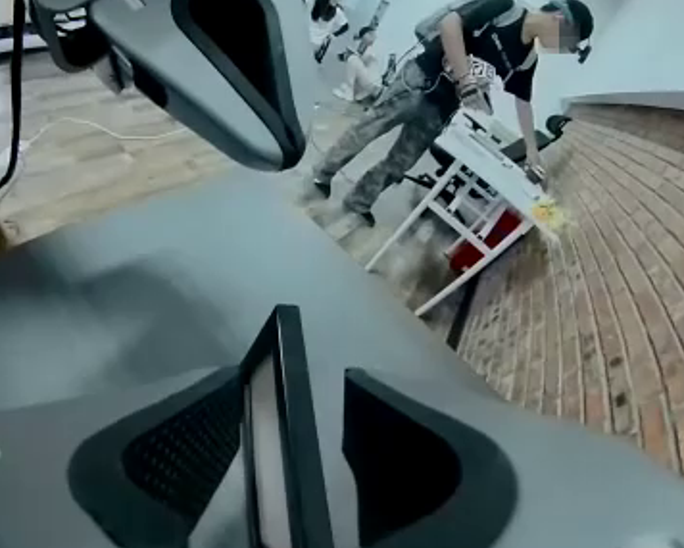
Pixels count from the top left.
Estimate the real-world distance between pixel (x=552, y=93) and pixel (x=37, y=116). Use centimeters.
About 442.5 centimeters.
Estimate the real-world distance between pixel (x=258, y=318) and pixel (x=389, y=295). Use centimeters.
About 17.7 centimeters.
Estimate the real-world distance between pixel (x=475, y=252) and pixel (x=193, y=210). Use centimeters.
About 180.5 centimeters.
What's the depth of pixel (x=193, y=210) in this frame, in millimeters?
About 304 millimeters.
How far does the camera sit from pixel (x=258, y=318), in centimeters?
About 27.3 centimeters.
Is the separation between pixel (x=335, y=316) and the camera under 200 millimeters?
No.
